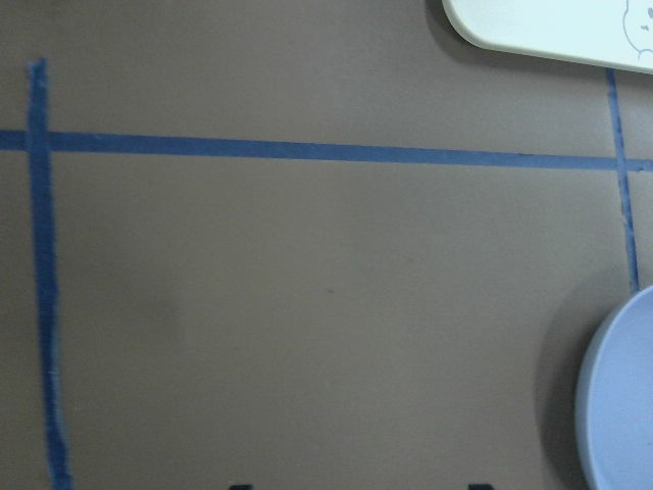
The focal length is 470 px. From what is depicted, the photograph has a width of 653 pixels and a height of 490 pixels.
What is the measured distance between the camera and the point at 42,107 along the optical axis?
236mm

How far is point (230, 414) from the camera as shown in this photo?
25.4 cm

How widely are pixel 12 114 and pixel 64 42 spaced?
46 millimetres

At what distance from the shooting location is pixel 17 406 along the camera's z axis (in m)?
0.22

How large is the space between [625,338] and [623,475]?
3.84 inches

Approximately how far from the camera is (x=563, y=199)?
0.35m

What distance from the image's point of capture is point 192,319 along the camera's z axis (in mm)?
252

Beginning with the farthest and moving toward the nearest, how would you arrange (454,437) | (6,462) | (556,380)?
1. (556,380)
2. (454,437)
3. (6,462)

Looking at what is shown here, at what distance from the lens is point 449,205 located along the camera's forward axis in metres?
0.31

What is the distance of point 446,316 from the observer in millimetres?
306

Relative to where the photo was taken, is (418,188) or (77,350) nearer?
(77,350)

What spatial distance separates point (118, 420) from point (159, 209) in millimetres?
108

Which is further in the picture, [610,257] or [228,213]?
[610,257]

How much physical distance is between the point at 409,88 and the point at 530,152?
10.4 cm

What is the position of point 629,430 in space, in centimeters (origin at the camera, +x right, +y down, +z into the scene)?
(22.2, 13.4, 34.7)

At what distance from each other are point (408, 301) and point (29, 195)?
21.6cm

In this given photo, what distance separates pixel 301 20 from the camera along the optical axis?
0.29 m

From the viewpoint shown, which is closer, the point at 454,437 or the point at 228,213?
the point at 228,213

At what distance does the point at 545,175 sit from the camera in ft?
1.13

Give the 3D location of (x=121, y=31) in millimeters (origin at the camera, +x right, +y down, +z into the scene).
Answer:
(-109, -115, 252)

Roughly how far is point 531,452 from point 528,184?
185 millimetres

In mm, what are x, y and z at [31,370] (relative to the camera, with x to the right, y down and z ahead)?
(-140, 58, 224)

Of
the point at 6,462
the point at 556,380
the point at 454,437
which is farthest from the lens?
the point at 556,380
